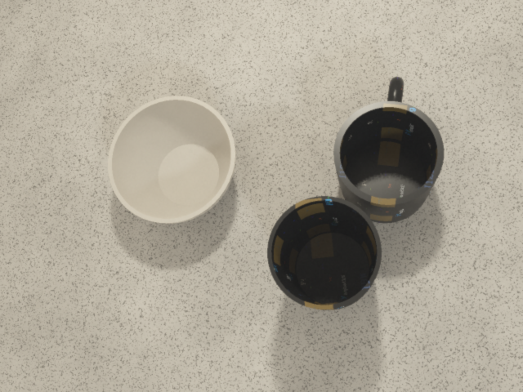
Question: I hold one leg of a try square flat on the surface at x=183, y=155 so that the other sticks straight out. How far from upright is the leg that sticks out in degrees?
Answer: 0 deg

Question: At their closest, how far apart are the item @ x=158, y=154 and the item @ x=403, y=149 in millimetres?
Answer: 71 millimeters

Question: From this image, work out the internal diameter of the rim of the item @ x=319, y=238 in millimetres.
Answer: 62 millimeters

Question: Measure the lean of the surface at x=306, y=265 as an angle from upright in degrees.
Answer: 90 deg

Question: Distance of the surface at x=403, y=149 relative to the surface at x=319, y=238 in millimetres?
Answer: 93 millimeters

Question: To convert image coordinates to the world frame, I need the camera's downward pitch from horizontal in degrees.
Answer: 74 deg

